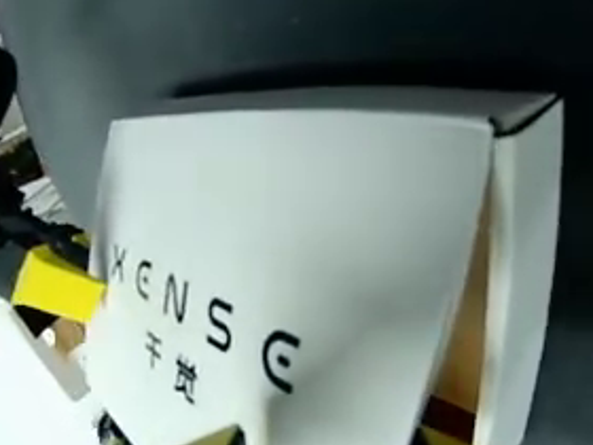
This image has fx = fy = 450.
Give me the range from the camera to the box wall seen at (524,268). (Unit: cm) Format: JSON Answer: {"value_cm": 9.5}
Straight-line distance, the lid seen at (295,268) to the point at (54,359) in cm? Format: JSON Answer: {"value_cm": 379.0}
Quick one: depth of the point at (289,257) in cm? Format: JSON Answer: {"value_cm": 11.5}
